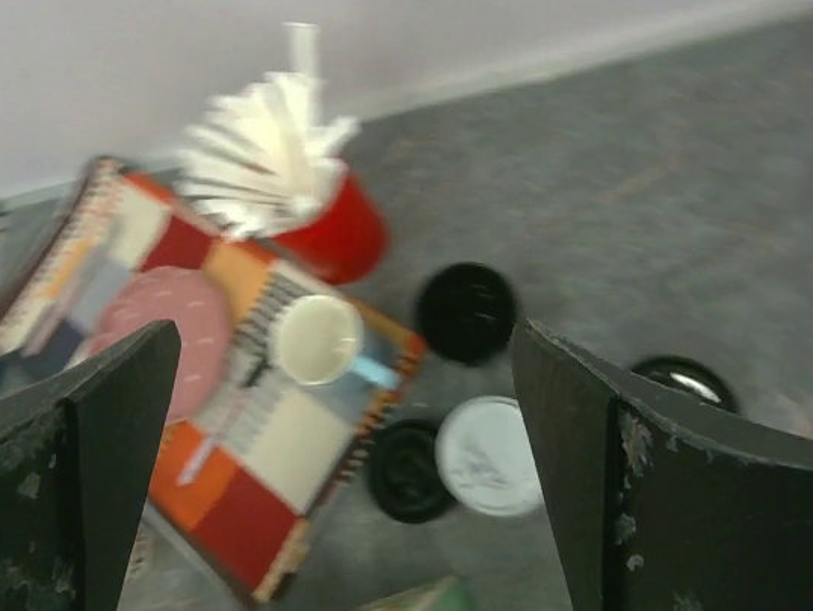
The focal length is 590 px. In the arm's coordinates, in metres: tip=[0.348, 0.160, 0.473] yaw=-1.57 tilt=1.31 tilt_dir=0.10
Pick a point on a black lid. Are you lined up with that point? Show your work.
Black lid: at (466, 312)
Going straight down, the gripper lands at: (502, 455)
Gap right in the image ≈ -0.024 m
Gap up in the image ≈ 0.129 m
Image right, in the arm's axes = (cos(yaw), sin(yaw)) = (cos(-1.57), sin(-1.57)) = (0.001, -1.000)
Image up, in the arm's axes = (-sin(yaw), cos(yaw)) = (1.000, 0.001)
Move = gap right × image right + gap up × image up = -0.024 × (0.001, -1.000) + 0.129 × (1.000, 0.001) = (0.129, 0.024) m
Target = tip + move = (0.348, 0.160) + (0.129, 0.024) = (0.477, 0.184) m
Distance to move = √(0.129² + 0.024²) = 0.131 m
Lined up (within 0.02 m)? 0.131 ≥ 0.02, so no
